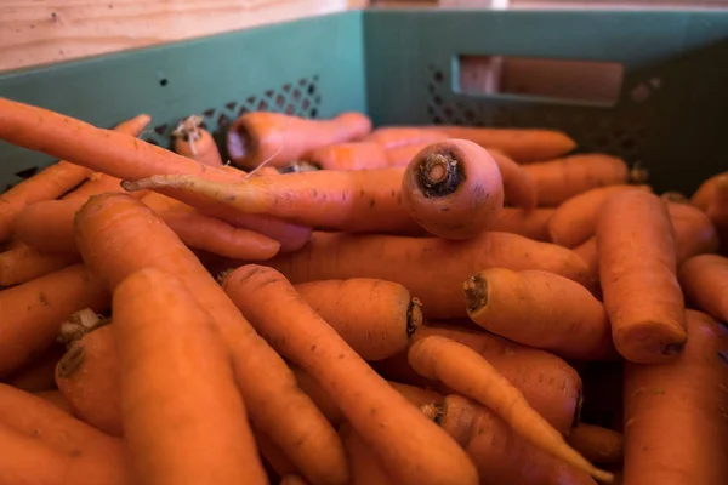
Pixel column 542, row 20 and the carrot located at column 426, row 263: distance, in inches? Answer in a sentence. The straight-line distance between pixel column 542, row 20 and the carrot located at column 426, row 263 is 9.8 inches.
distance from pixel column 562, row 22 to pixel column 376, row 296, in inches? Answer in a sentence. As the crow flies, pixel column 562, row 22 to pixel column 376, row 296 is 11.5 inches.
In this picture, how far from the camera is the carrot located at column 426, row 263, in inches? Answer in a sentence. The distance between the camera and the carrot located at column 426, row 263 comes out to 18.4 inches.
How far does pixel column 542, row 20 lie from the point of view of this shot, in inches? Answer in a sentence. Relative to the camera, pixel column 542, row 20 sits at a depth of 24.6 inches.
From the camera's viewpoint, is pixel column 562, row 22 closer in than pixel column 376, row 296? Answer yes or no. No.
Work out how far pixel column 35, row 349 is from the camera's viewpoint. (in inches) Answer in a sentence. The distance between the lens and pixel column 35, row 349 is 17.2 inches.
